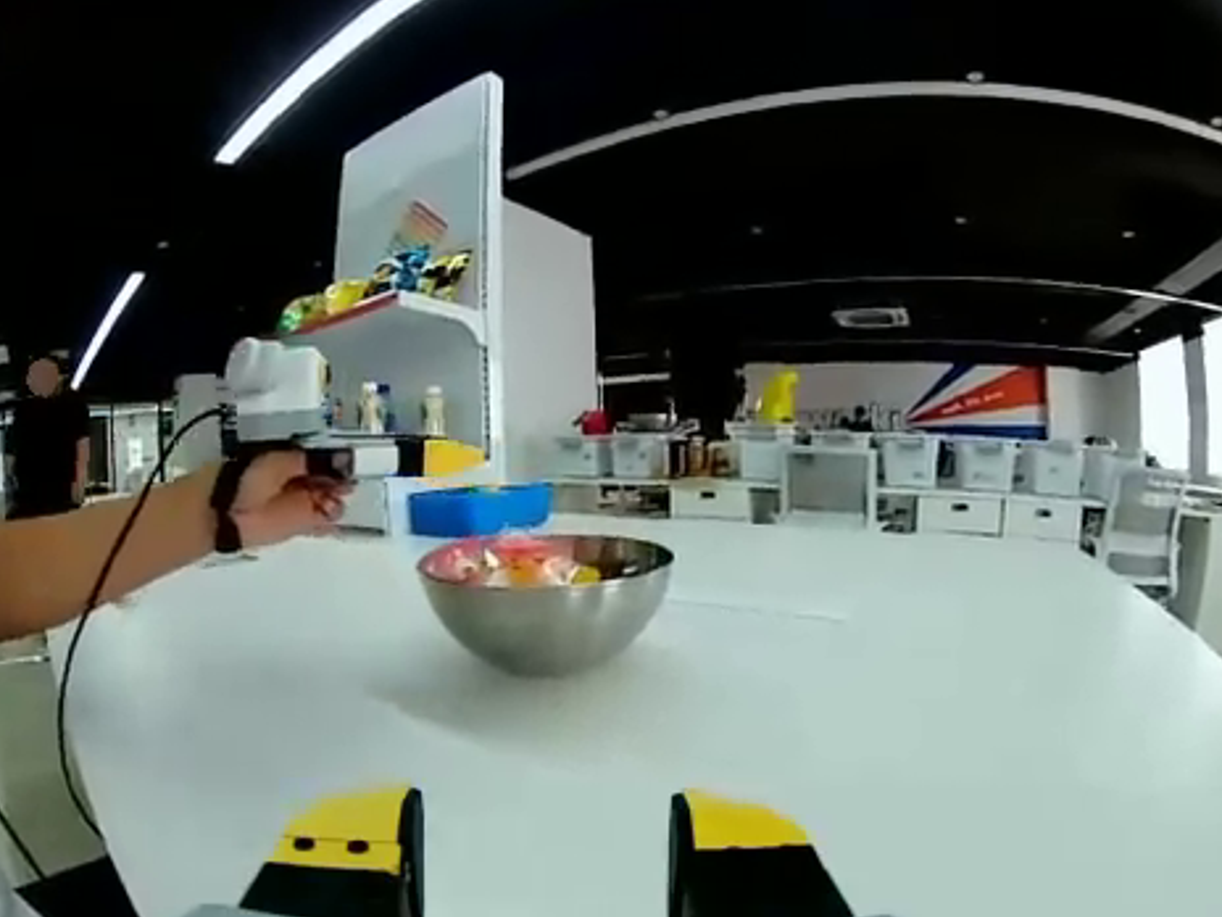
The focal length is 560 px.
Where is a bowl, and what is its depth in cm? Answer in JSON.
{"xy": [546, 631], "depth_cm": 35.5}
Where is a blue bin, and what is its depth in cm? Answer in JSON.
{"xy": [483, 509], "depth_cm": 110.2}
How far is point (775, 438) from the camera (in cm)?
230.3
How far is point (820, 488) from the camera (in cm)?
225.2
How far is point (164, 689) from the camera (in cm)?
36.1
